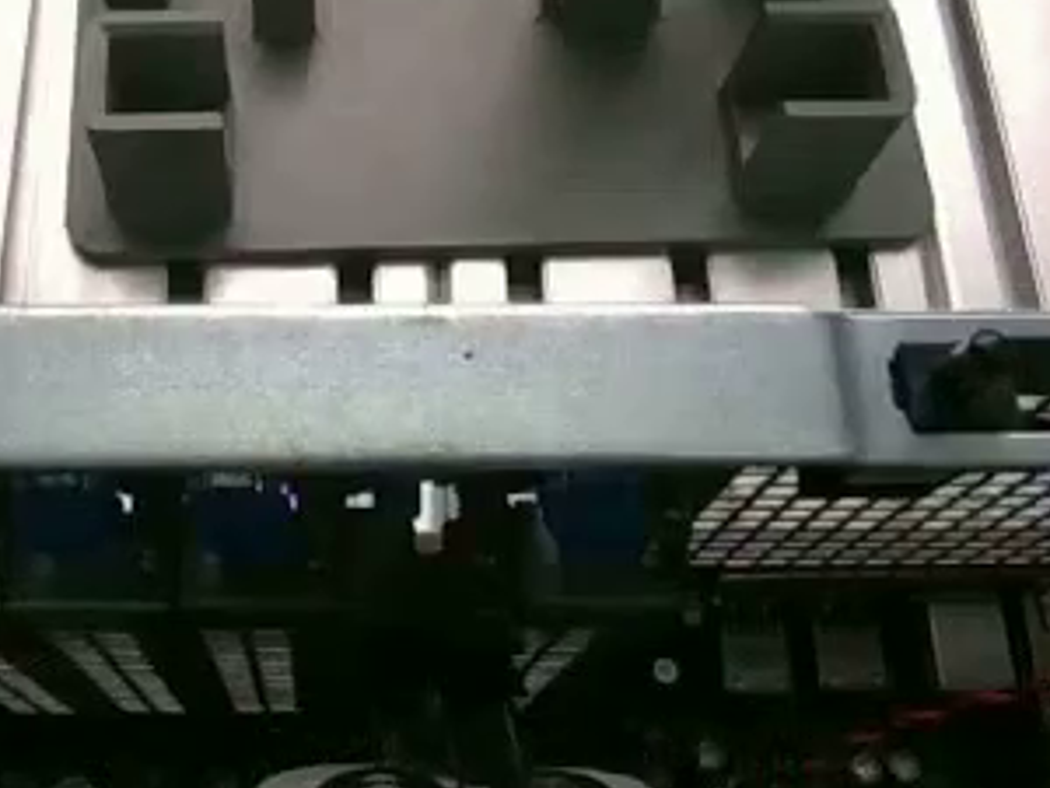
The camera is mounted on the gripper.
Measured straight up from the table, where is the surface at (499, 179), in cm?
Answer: It's 0.0 centimetres up.
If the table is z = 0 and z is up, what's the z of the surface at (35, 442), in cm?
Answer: Its height is 16.8 centimetres.
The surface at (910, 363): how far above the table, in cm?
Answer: Its height is 16.8 centimetres.
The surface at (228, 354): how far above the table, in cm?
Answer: It's 16.8 centimetres up.
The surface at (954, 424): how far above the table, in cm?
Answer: Its height is 16.7 centimetres.
